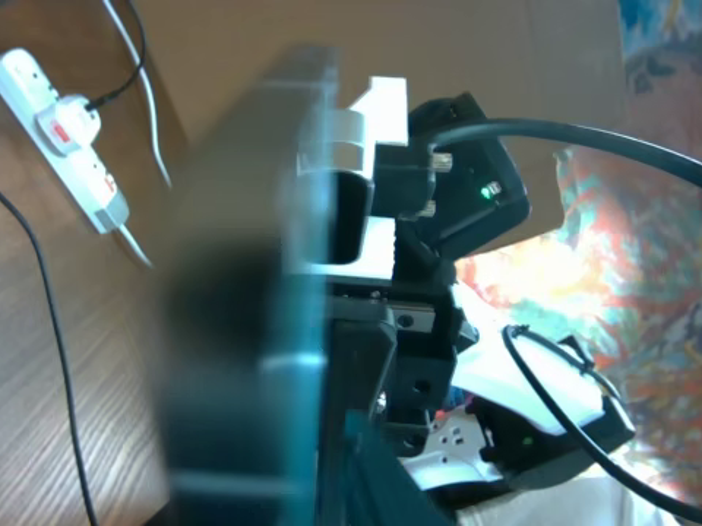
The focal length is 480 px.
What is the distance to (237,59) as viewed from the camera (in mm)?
838

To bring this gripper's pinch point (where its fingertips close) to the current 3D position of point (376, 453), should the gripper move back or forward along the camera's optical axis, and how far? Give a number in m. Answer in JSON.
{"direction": "back", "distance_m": 0.020}

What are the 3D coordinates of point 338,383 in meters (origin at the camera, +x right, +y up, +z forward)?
(-0.004, -0.035, 0.136)

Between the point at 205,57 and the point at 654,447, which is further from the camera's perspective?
the point at 654,447

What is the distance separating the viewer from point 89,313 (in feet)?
1.56

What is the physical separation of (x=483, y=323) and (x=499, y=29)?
708 millimetres

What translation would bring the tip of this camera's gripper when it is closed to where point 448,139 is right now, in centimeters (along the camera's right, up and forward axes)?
(4.9, 8.5, 10.4)

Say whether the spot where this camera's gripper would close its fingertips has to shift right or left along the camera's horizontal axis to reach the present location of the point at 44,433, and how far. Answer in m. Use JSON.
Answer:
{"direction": "left", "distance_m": 0.249}

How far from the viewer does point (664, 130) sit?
248.2 cm

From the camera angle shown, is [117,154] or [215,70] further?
[215,70]

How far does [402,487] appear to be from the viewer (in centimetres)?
6.4

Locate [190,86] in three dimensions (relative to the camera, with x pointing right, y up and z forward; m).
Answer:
(-0.297, 0.326, 0.854)

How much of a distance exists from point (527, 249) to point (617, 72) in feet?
6.08

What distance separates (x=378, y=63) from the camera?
0.85 m

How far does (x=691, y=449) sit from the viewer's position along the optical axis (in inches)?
125.24

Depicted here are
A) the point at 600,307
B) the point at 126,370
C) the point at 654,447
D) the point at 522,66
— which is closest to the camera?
the point at 126,370

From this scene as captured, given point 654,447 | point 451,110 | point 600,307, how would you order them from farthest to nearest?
1. point 654,447
2. point 600,307
3. point 451,110

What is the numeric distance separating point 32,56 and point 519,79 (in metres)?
0.77

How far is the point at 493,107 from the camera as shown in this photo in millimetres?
898

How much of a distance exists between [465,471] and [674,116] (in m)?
2.67

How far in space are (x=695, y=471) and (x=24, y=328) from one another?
13.187ft

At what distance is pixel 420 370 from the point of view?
0.599 feet

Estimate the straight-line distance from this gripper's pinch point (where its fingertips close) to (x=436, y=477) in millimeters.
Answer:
399

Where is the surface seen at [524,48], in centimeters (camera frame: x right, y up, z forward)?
(30.4, 37.9, 86.3)

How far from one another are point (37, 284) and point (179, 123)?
1.767ft

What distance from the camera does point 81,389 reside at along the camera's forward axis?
43.0 centimetres
